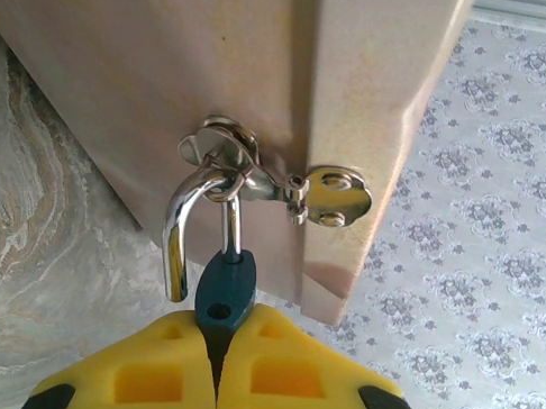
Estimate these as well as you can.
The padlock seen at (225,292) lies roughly 0.6 inches from the fingertips.
